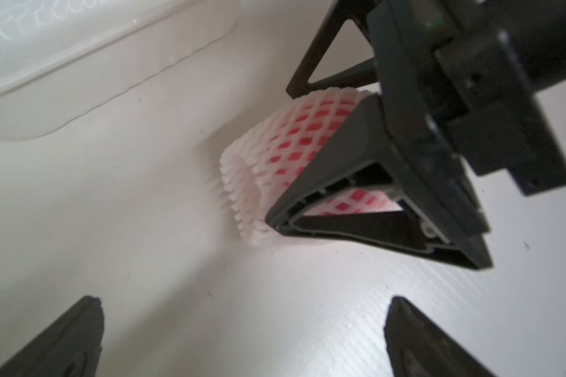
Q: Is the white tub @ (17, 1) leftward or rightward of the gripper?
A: left
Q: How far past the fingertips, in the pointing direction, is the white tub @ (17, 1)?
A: 0.204 metres
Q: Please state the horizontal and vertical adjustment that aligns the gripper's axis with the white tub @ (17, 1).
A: left 0.190 metres, then up 0.080 metres
